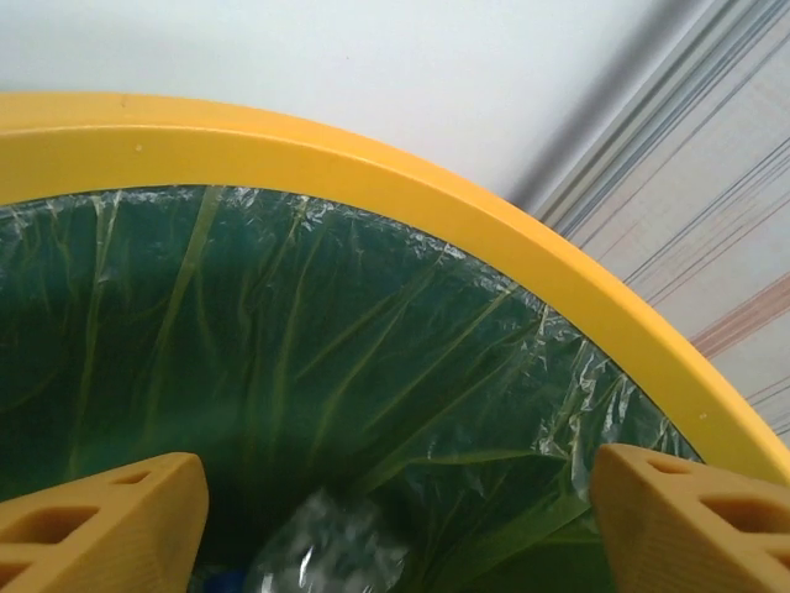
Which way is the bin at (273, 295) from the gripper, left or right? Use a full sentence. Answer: Measured against the claw, the bin at (273, 295) lies left.
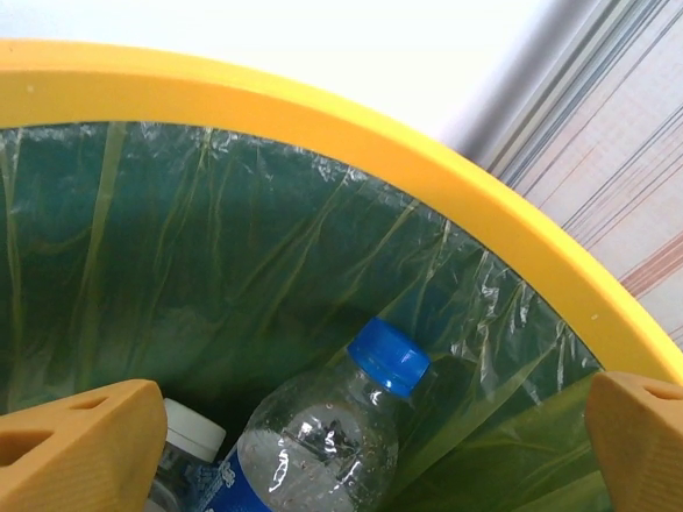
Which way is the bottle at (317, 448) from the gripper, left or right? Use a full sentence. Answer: Measured against the claw, the bottle at (317, 448) lies left.
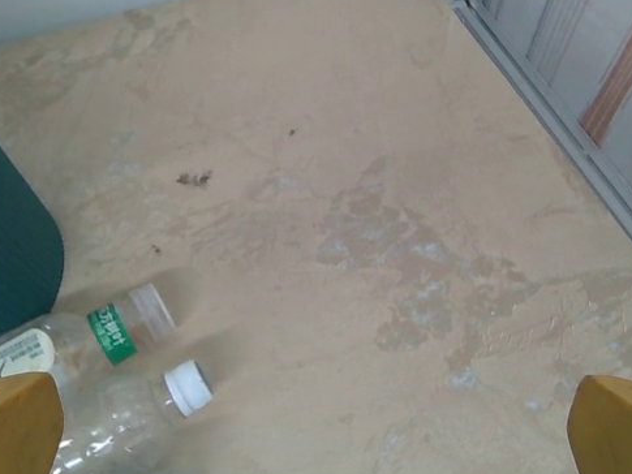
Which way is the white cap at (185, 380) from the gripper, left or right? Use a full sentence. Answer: Measured against the claw, the white cap at (185, 380) lies left.
